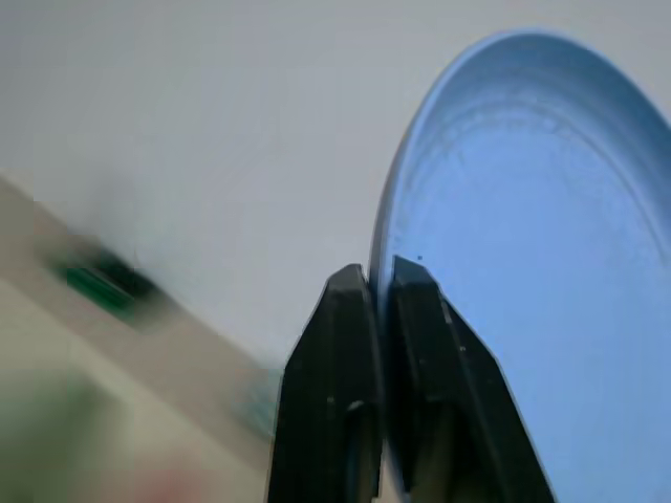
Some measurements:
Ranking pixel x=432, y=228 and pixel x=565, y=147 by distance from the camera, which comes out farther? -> Between pixel x=432, y=228 and pixel x=565, y=147, the greater distance from the camera belongs to pixel x=565, y=147.
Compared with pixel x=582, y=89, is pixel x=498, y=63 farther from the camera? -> no
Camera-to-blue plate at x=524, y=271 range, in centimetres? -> The estimated depth of the blue plate at x=524, y=271 from the camera is 13.7 centimetres.
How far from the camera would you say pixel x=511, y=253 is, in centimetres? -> Relative to the camera, pixel x=511, y=253 sits at a depth of 13.5 centimetres.
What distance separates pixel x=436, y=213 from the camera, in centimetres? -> Pixel x=436, y=213 has a depth from the camera of 12.5 centimetres.
